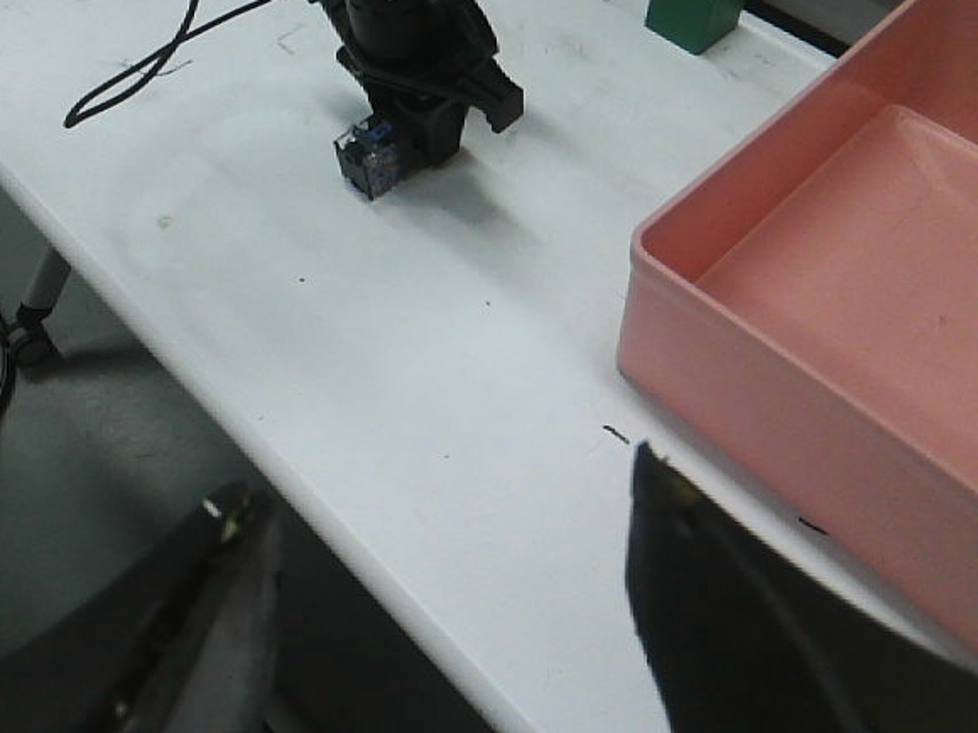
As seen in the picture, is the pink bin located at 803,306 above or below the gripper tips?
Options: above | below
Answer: above
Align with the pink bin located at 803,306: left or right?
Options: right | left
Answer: right
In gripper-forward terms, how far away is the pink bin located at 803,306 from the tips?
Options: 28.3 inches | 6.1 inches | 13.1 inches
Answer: 13.1 inches
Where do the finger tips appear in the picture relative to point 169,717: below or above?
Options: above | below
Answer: above
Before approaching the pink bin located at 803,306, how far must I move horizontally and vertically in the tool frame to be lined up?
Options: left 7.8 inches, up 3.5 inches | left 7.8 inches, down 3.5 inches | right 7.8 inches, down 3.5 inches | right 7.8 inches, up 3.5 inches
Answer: right 7.8 inches, down 3.5 inches
